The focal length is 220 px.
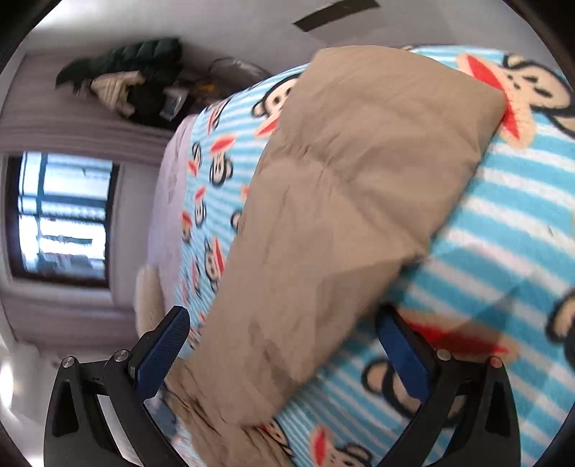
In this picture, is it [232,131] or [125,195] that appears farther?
[125,195]

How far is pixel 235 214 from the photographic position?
23.8 centimetres

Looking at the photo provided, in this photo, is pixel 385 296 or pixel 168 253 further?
pixel 168 253

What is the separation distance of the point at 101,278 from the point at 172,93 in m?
1.844

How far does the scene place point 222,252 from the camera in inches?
10.65

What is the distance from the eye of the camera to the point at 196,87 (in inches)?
45.62

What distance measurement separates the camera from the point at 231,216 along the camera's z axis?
246mm

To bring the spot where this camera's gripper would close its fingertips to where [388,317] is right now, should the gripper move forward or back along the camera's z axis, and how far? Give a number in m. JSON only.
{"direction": "back", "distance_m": 0.040}

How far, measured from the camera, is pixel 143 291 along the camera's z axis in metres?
0.716

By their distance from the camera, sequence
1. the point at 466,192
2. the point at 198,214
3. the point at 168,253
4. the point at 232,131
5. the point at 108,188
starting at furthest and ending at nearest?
the point at 108,188 > the point at 168,253 > the point at 198,214 > the point at 232,131 > the point at 466,192

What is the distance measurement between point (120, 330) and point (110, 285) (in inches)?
18.72

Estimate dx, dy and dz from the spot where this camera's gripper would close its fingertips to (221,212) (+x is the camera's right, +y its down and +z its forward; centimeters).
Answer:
(-7.8, -7.8, 14.2)

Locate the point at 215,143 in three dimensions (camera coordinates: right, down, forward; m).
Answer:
(-0.093, -0.143, 0.280)

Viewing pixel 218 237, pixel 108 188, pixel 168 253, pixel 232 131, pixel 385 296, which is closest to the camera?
pixel 385 296

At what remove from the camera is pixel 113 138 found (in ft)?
3.687

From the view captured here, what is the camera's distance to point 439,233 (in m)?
0.081

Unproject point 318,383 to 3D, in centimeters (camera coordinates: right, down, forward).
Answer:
(2.8, 10.4, 14.0)

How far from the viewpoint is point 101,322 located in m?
1.510

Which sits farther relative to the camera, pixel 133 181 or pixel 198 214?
pixel 133 181

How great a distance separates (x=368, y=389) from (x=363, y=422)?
1.25 inches

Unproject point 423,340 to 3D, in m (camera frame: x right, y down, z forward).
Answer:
(0.058, 0.039, 0.070)

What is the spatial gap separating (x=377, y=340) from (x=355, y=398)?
4.9 centimetres

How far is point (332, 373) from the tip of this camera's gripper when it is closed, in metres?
0.061

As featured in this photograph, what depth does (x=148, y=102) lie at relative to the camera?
1.029 m

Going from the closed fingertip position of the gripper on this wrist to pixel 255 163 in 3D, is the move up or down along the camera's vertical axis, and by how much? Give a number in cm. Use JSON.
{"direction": "up", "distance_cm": 11.6}

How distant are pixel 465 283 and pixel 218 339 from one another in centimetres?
25.1

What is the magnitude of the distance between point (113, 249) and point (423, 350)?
6.994 feet
